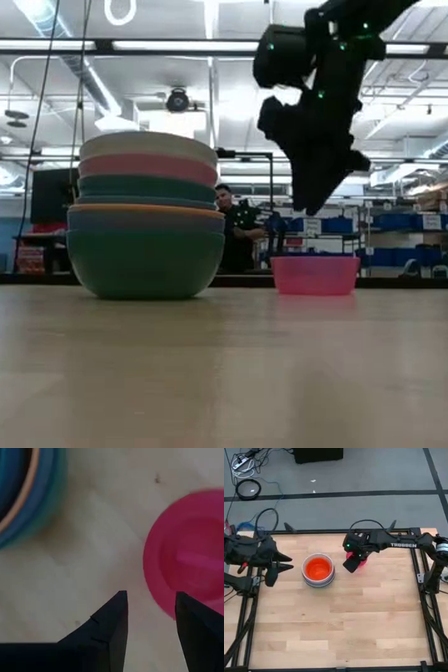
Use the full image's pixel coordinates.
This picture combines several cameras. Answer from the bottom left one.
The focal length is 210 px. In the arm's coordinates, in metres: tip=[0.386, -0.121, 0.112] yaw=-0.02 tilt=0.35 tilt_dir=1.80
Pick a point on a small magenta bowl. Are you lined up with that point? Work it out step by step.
Small magenta bowl: pixel (216, 556)
Where the gripper would land: (148, 578)
Offset right in the picture ~ 0.071 m
Offset up in the picture ~ 0.024 m
Picture right, in the arm's axes = (cos(yaw), sin(yaw)) = (cos(-0.02), sin(-0.02)) = (1.000, -0.020)
Picture up, in the arm's axes = (-sin(yaw), cos(yaw)) = (0.020, 1.000)
Move = offset right * picture right + offset up * picture up = 0.071 * (1.000, -0.020) + 0.024 * (0.020, 1.000) = (0.071, 0.023) m
New position = tip + move = (0.386, -0.121) + (0.071, 0.023) = (0.457, -0.098) m
Distance to move = sqrt(0.071**2 + 0.023**2) = 0.075 m
Lined up (within 0.02 m)? 0.075 >= 0.02, so no
